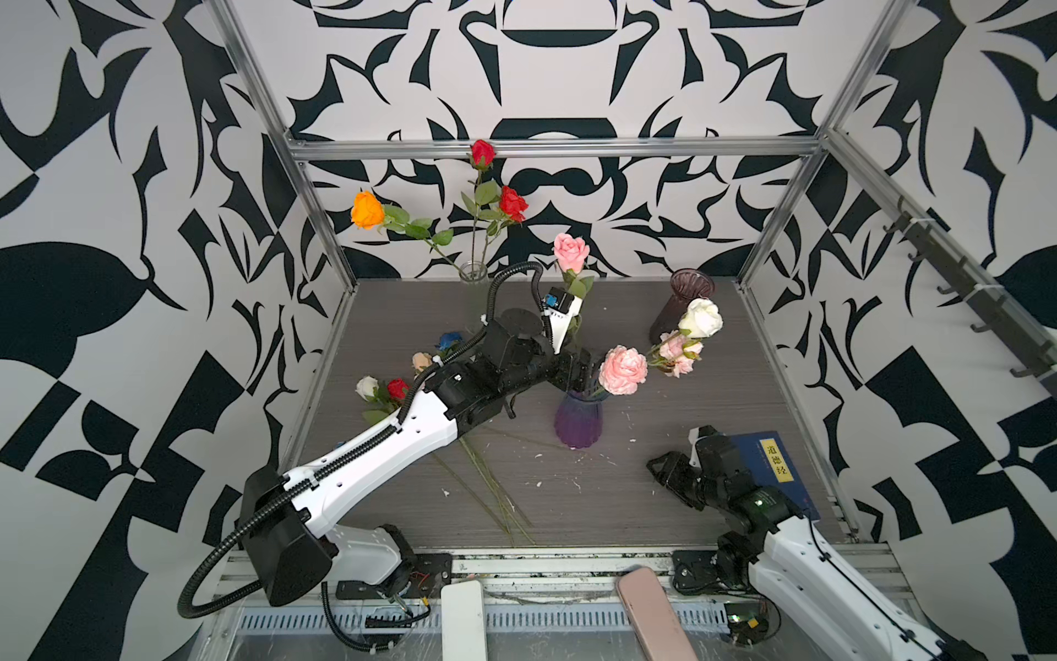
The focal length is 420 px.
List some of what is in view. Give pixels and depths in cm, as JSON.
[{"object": "small red artificial rose", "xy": [483, 155], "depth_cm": 89.5}, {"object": "orange artificial rose", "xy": [368, 210], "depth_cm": 77.3}, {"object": "large red artificial rose", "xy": [513, 205], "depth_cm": 93.1}, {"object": "white phone-like device", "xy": [463, 629], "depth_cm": 66.1}, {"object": "dark maroon glass vase", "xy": [688, 285], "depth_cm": 98.7}, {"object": "small circuit board", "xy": [748, 621], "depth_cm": 72.0}]
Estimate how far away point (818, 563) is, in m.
0.526
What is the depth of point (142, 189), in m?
0.609
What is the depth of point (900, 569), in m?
0.764
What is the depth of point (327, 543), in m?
0.470
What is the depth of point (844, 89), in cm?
87.1
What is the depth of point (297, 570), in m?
0.419
